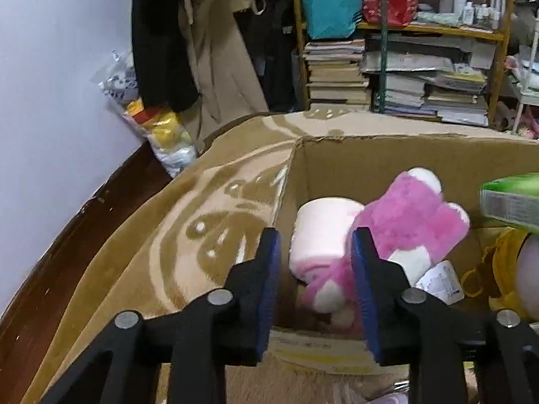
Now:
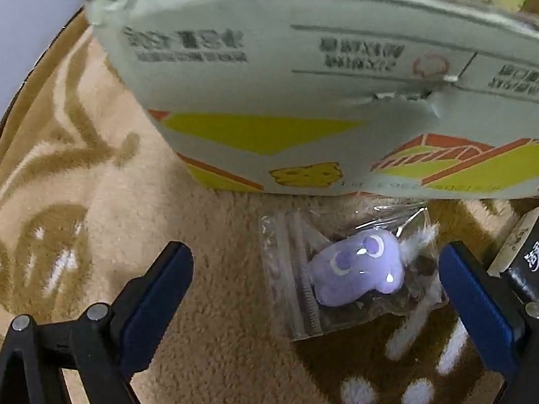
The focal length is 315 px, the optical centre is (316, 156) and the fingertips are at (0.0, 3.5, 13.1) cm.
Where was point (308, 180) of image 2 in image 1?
[354, 370]
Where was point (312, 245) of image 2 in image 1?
[355, 403]
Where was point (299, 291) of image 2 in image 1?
out of view
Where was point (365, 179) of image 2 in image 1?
[386, 370]
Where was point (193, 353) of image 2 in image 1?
out of view
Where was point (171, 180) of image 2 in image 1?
[263, 363]
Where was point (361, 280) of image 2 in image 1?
out of view
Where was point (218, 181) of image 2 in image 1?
[298, 369]
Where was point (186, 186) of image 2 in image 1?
[274, 367]
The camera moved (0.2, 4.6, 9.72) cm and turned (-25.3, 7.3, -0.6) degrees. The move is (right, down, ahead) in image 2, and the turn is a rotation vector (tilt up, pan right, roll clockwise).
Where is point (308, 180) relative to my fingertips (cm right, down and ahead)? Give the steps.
Match in image 1: (354, 370)
Lens distortion: too large to triangulate
Depth by eye ~ 12.2 cm
Right of the camera = (x - centre x) * depth / focal length = (308 - 316) * 12.2 / 315 = -0.3 cm
Down from the camera = (y - centre y) * depth / focal length = (180 - 156) * 12.2 / 315 = 0.9 cm
From the fingertips = (right, down, depth) - fingertips = (-0.3, 0.9, 12.2) - (0.0, 3.5, 13.1) = (-0.3, -2.6, -0.9) cm
Would the fingertips close on that exact spot? no
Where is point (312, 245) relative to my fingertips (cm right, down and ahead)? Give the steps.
Match in image 1: (355, 403)
Lens distortion: too large to triangulate
Depth by eye ~ 13.5 cm
Right of the camera = (x - centre x) * depth / focal length = (312 - 316) * 13.5 / 315 = -0.2 cm
Down from the camera = (y - centre y) * depth / focal length = (245 - 156) * 13.5 / 315 = 3.8 cm
From the fingertips = (right, down, depth) - fingertips = (-0.2, 3.8, 13.5) - (0.0, 3.5, 13.1) = (-0.2, 0.3, 0.4) cm
Would the fingertips close on that exact spot? yes
